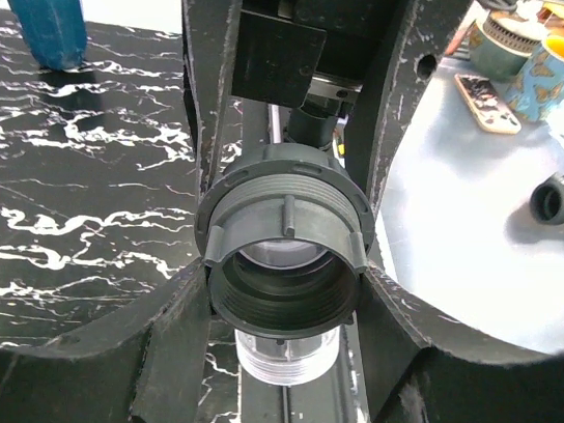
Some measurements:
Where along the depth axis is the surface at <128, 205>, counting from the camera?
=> 44.4 cm
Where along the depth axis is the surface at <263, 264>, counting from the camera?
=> 16.1 cm
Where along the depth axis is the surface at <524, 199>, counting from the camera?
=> 57.1 cm
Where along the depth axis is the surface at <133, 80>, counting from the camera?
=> 57.6 cm
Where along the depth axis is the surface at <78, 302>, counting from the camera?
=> 36.9 cm
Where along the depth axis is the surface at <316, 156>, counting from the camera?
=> 14.5 cm
